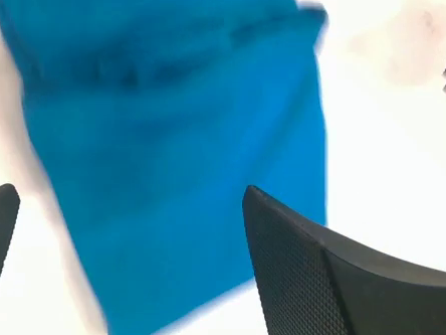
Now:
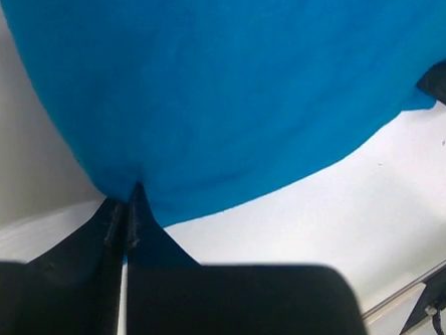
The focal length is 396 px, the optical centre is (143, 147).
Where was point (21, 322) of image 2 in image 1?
on the gripper
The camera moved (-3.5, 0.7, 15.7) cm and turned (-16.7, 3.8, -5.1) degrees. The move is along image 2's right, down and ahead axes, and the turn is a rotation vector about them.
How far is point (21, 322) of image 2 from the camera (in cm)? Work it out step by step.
Same point in image 1: it moves with the camera, so can't triangulate
Depth by eye ≈ 3.2 cm
